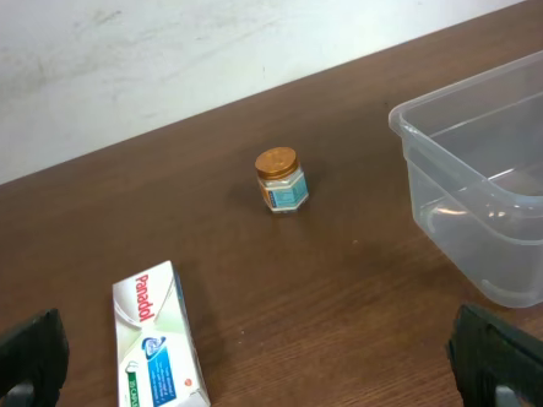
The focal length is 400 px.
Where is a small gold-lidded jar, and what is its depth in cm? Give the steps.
Pixel: (281, 174)
Opposite edges: (272, 150), (292, 212)
Span in pixels = sqrt((292 - 272)**2 + (212 - 150)**2) = 65 px
True span ~ 6.1 cm
Depth = focal length * true span / span in pixels = 400 * 6.1 / 65 = 37.5 cm
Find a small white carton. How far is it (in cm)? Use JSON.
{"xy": [158, 370], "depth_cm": 24.8}
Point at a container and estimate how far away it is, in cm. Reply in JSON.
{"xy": [528, 137], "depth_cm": 32.8}
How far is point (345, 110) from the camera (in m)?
0.51
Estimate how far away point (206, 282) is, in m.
0.34
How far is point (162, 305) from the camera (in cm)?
29.0
